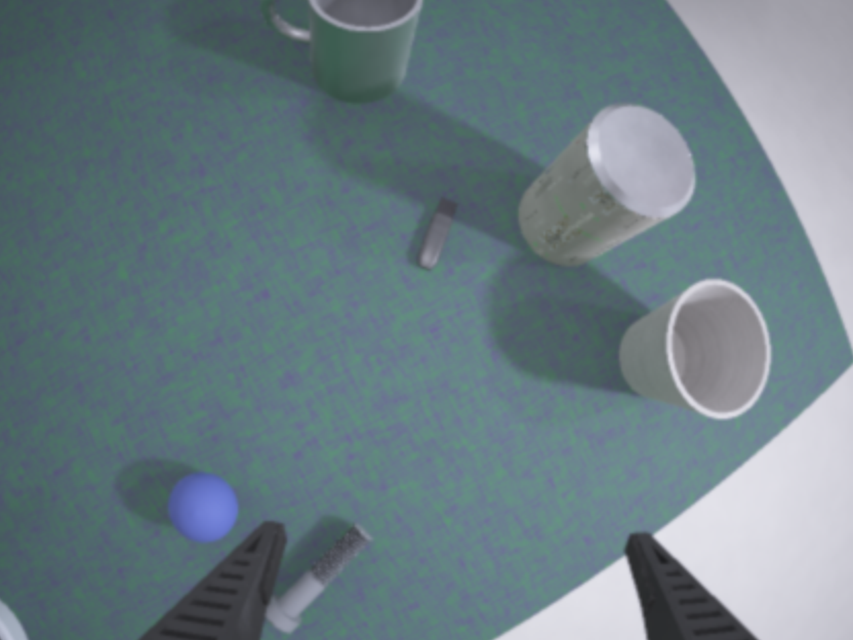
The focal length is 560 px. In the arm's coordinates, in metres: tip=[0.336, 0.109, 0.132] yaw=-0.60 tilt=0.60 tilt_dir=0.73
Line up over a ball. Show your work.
Ball: pixel (204, 507)
Going straight down, the gripper lands at: (387, 459)
Gap right in the picture ~ -0.108 m
Gap up in the picture ~ -0.028 m
Picture right, in the arm's axes = (cos(yaw), sin(yaw)) = (cos(-0.60), sin(-0.60)) = (0.825, -0.565)
Picture up, in the arm's axes = (-sin(yaw), cos(yaw)) = (0.565, 0.825)
Move = gap right * picture right + gap up * picture up = -0.108 * (0.825, -0.565) + (-0.028) * (0.565, 0.825) = (-0.105, 0.038) m
New position = tip + move = (0.336, 0.109) + (-0.105, 0.038) = (0.231, 0.147) m
Length of the move = sqrt((-0.105)**2 + 0.038**2) = 0.112 m
Lined up before moving (within 0.02 m)? 0.112 >= 0.02, so no
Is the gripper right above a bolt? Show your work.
Bolt: pixel (316, 579)
Going straight down, the gripper lands at: (387, 459)
Gap right in the picture ~ -0.043 m
Gap up in the picture ~ -0.075 m
Picture right, in the arm's axes = (cos(yaw), sin(yaw)) = (cos(-0.60), sin(-0.60)) = (0.825, -0.565)
Picture up, in the arm's axes = (-sin(yaw), cos(yaw)) = (0.565, 0.825)
Move = gap right * picture right + gap up * picture up = -0.043 * (0.825, -0.565) + (-0.075) * (0.565, 0.825) = (-0.078, -0.038) m
New position = tip + move = (0.336, 0.109) + (-0.078, -0.038) = (0.258, 0.071) m
Length of the move = sqrt((-0.078)**2 + (-0.038)**2) = 0.087 m
Lined up (within 0.02 m)? 0.087 >= 0.02, so no
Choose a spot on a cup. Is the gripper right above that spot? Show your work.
Cup: pixel (702, 351)
Going straight down, the gripper lands at: (387, 459)
Gap right in the picture ~ 0.219 m
Gap up in the picture ~ 0.080 m
Picture right, in the arm's axes = (cos(yaw), sin(yaw)) = (cos(-0.60), sin(-0.60)) = (0.825, -0.565)
Picture up, in the arm's axes = (-sin(yaw), cos(yaw)) = (0.565, 0.825)
Move = gap right * picture right + gap up * picture up = 0.219 * (0.825, -0.565) + 0.080 * (0.565, 0.825) = (0.226, -0.058) m
New position = tip + move = (0.336, 0.109) + (0.226, -0.058) = (0.562, 0.051) m
Length of the move = sqrt(0.226**2 + (-0.058)**2) = 0.233 m
Lined up (within 0.02 m)? 0.233 >= 0.02, so no
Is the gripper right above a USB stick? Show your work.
USB stick: pixel (435, 234)
Going straight down, the gripper lands at: (387, 459)
Gap right in the picture ~ 0.025 m
Gap up in the picture ~ 0.146 m
Picture right, in the arm's axes = (cos(yaw), sin(yaw)) = (cos(-0.60), sin(-0.60)) = (0.825, -0.565)
Picture up, in the arm's axes = (-sin(yaw), cos(yaw)) = (0.565, 0.825)
Move = gap right * picture right + gap up * picture up = 0.025 * (0.825, -0.565) + 0.146 * (0.565, 0.825) = (0.103, 0.106) m
New position = tip + move = (0.336, 0.109) + (0.103, 0.106) = (0.439, 0.215) m
Length of the move = sqrt(0.103**2 + 0.106**2) = 0.148 m
Lined up (within 0.02 m)? 0.148 >= 0.02, so no
